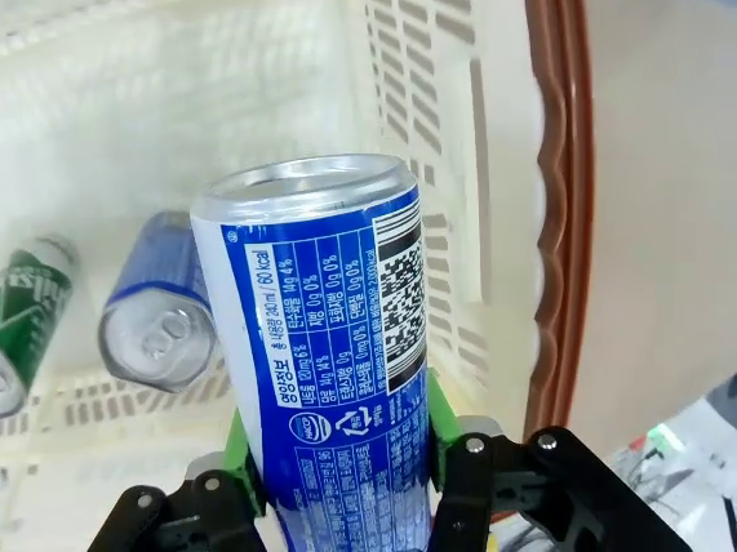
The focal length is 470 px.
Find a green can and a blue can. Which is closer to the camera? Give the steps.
Green can: pixel (3, 326), depth ~ 17.8 cm
Blue can: pixel (329, 378), depth ~ 9.2 cm
Comparison: 9.2 < 17.8
Closer to the camera: blue can
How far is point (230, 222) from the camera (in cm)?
8.4
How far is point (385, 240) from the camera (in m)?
0.087
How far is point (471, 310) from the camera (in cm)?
20.0
